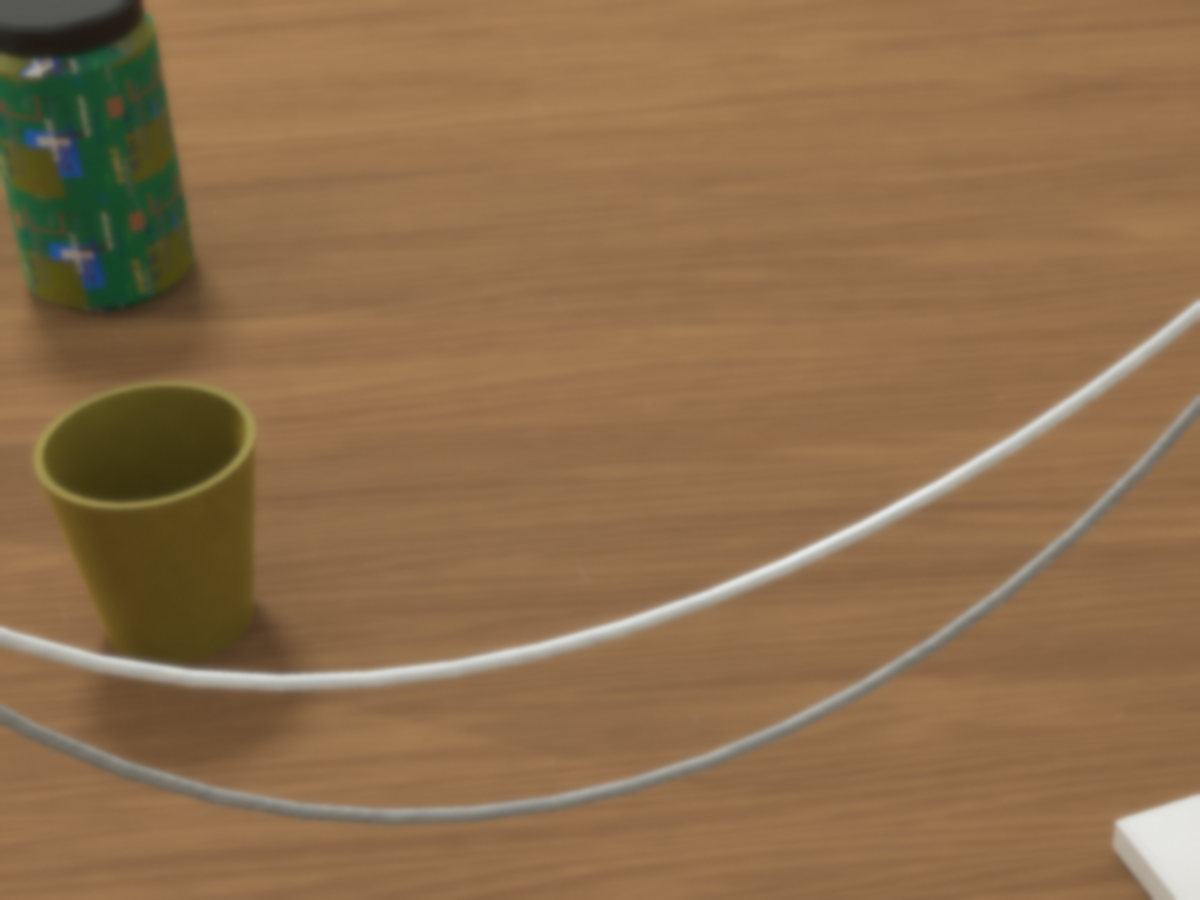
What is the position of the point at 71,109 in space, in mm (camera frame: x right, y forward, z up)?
(-219, 941, 141)

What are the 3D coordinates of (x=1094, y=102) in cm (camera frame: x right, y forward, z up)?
(24.5, 112.1, 17.2)

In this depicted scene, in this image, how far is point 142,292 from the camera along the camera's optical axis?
998 mm

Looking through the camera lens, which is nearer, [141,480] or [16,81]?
[141,480]

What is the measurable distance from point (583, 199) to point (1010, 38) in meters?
0.270

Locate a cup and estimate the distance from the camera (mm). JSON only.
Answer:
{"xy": [166, 548], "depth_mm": 764}

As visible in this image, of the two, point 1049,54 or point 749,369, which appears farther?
point 1049,54

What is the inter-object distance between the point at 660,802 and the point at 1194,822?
0.168 m

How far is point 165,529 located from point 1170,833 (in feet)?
1.111

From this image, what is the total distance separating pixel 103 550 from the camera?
76.6cm

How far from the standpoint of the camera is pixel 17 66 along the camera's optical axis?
934 mm

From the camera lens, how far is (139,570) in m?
0.770

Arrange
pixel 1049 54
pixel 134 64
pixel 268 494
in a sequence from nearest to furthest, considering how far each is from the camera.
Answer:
pixel 268 494
pixel 134 64
pixel 1049 54

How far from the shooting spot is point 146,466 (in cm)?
82.1

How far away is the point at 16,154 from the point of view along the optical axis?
960 millimetres

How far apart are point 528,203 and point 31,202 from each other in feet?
0.756

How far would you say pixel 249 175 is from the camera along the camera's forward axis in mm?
1102

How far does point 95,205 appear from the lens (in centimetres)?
96.8
